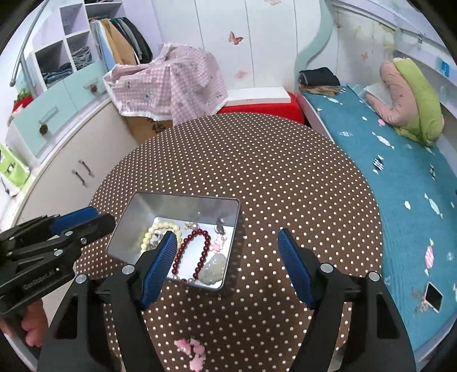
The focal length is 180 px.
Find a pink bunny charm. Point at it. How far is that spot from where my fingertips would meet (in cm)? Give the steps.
Where the fingertips would meet: pixel (226, 239), depth ~ 12.9 cm
Pink bunny charm: pixel (216, 245), depth ~ 21.8 cm
Forward = object depth - fingertip depth = 21.8 - 12.9 = 8.9 cm
Right of the fingertips ~ -1.2 cm
Down from the fingertips ~ 3.4 cm
Distance = sqrt(forward**2 + right**2 + down**2) = sqrt(8.9**2 + (-1.2)**2 + 3.4**2) = 9.6 cm
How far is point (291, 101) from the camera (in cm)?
122.8
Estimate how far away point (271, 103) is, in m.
1.223
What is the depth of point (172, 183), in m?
0.313
